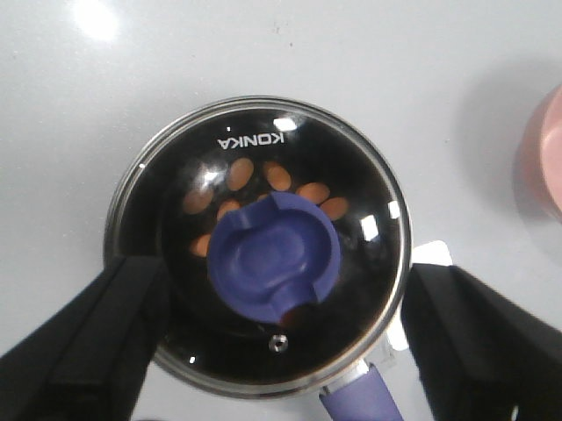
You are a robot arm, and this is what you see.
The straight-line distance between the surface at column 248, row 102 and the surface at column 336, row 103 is 0.115 m.
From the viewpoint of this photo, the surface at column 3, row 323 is 0.307 m away.
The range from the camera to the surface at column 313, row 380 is 0.244 m.
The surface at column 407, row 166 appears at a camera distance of 0.345 m.
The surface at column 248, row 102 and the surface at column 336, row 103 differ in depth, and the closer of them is the surface at column 248, row 102.
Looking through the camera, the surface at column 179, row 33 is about 0.326 m away.
